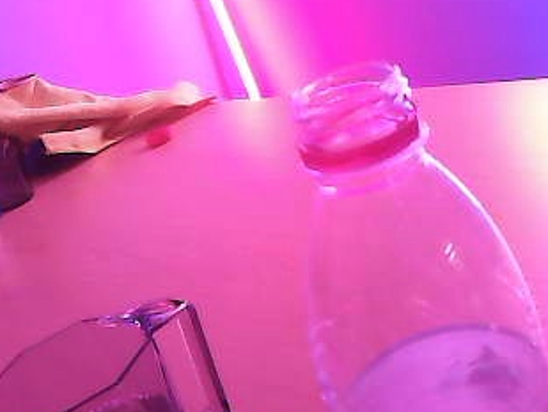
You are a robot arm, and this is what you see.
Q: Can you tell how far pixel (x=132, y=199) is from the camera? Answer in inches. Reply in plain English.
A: Pixel (x=132, y=199) is at a depth of 36.0 in.
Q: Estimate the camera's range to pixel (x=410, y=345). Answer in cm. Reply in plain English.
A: Pixel (x=410, y=345) appears at a camera distance of 20.9 cm.
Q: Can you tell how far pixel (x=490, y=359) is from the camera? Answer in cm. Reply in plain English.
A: Seen from the camera, pixel (x=490, y=359) lies at a depth of 20.9 cm.
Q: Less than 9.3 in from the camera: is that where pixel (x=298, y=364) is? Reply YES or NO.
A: NO
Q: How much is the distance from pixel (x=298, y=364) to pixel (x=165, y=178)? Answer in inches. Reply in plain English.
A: The distance from pixel (x=298, y=364) to pixel (x=165, y=178) is 18.6 in.
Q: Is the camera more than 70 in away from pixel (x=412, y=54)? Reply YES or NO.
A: YES
